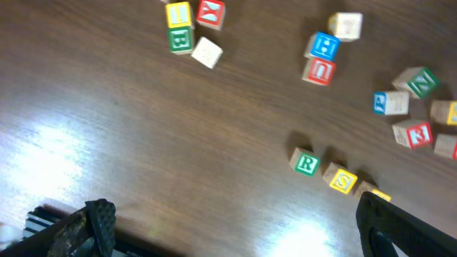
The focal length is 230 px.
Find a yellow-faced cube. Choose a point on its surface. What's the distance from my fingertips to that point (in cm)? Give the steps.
Where the fingertips would meet: pixel (226, 211), depth ≈ 9.5 cm
Yellow-faced cube: pixel (180, 11), depth ≈ 30.4 cm
Ahead = object depth − fingertip depth = 30.4 − 9.5 = 20.9 cm
Right of the fingertips ≈ -6.3 cm
Down from the fingertips ≈ -18.8 cm
Distance = √(ahead² + right² + down²) = √(20.9² + (-6.3)² + (-18.8)²) = 28.8 cm
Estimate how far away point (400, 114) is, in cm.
34.2
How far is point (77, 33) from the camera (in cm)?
34.5
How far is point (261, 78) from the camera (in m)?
0.344
